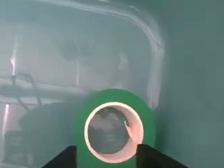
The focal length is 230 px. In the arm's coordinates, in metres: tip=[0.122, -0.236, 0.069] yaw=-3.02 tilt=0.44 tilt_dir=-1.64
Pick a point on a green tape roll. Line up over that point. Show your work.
Green tape roll: at (115, 130)
Where the gripper would land: (93, 146)
Error right in the picture ≈ 0.020 m
Error up in the picture ≈ 0.012 m
Picture right, in the arm's axes = (cos(yaw), sin(yaw)) = (cos(-3.02), sin(-3.02)) = (-0.993, -0.121)
Picture up, in the arm's axes = (-sin(yaw), cos(yaw)) = (0.121, -0.993)
Move = error right × picture right + error up × picture up = 0.020 × (-0.993, -0.121) + 0.012 × (0.121, -0.993) = (-0.018, -0.014) m
Goal = tip + move = (0.122, -0.236) + (-0.018, -0.014) = (0.104, -0.250) m
Length of the move = √((-0.018)² + (-0.014)²) = 0.023 m
Lined up before the move (within 0.02 m)? 0.023 ≥ 0.02, so no
